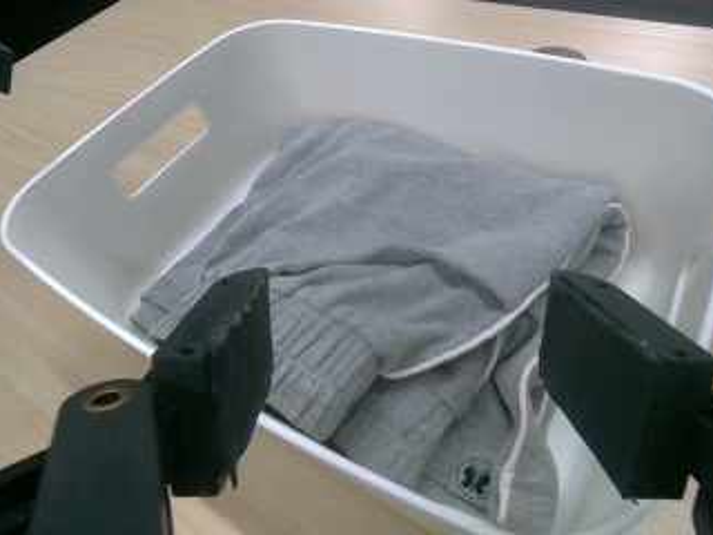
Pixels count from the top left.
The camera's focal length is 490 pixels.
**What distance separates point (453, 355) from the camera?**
Approximately 19.1 cm

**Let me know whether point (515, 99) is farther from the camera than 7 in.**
Yep

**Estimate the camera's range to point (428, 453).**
Approximately 19.1 cm

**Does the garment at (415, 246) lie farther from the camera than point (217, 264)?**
Nope

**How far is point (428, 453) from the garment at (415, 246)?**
Approximately 8.7 cm

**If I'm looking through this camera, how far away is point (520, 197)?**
Approximately 24.3 cm

